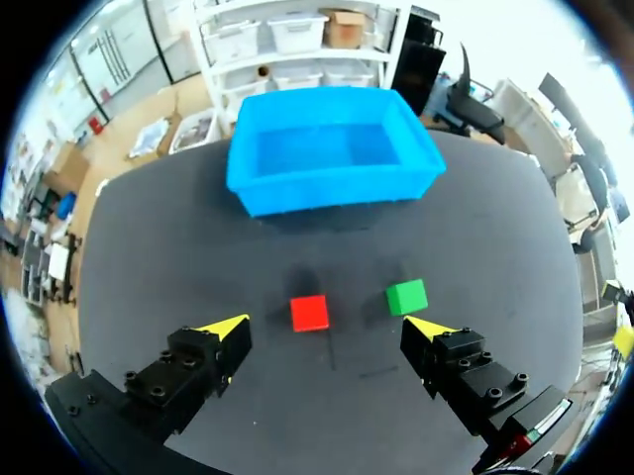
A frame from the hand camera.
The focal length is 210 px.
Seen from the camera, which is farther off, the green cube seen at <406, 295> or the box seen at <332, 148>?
The box.
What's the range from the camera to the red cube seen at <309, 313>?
~17.7 cm.
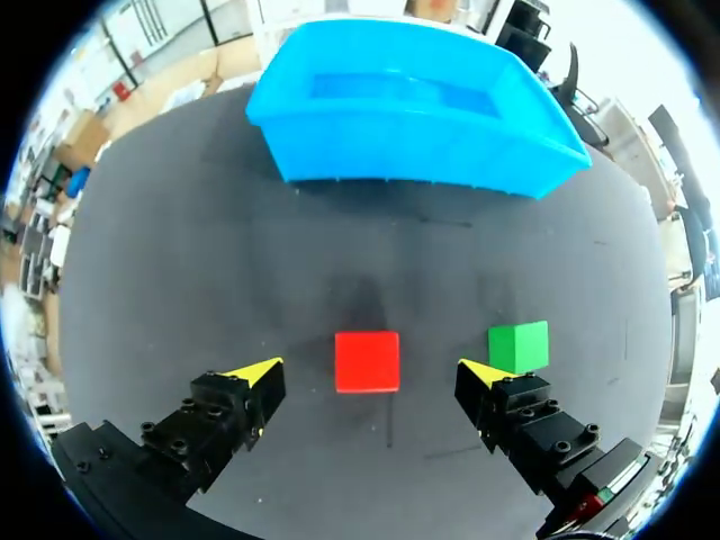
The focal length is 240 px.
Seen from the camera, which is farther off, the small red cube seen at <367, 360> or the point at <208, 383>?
The small red cube seen at <367, 360>.
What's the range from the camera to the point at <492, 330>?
~13.9 cm.
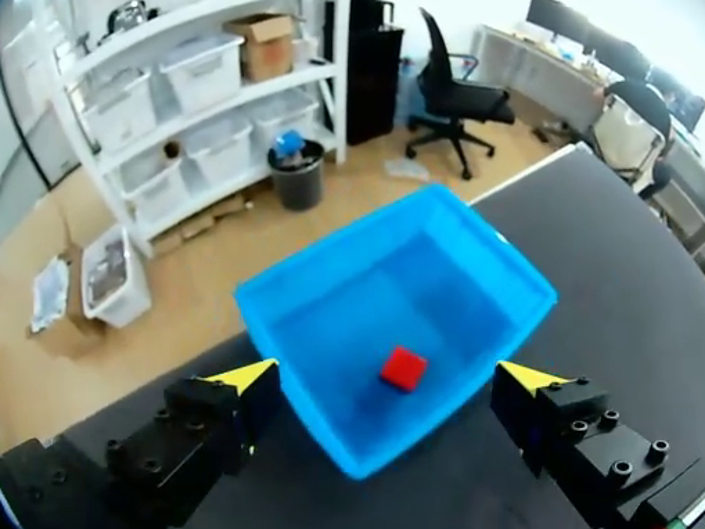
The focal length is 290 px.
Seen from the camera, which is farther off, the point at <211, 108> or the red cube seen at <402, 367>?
The point at <211, 108>.
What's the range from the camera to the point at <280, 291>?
~24.8 cm.
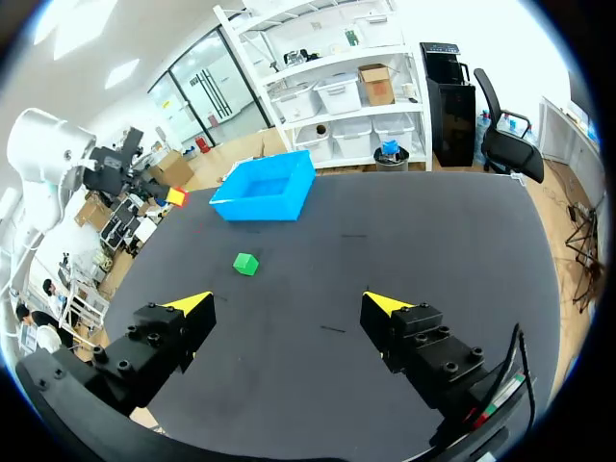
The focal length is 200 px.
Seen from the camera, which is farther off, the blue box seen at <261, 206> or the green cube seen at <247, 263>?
The blue box.
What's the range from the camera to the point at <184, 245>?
~52.2 cm.
